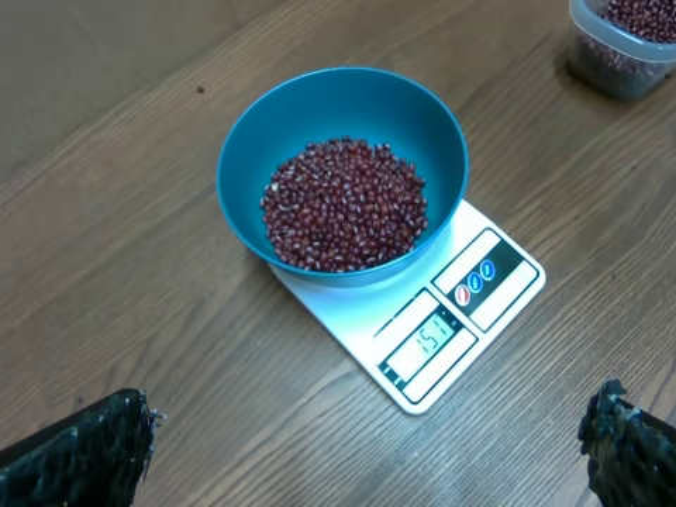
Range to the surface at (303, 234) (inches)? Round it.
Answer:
13
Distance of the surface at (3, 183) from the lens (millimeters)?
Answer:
470
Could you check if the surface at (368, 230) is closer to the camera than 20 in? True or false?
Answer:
True
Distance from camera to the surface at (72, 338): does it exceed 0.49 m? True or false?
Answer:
False
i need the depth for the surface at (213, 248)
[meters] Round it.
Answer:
0.41
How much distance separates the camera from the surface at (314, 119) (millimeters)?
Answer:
366
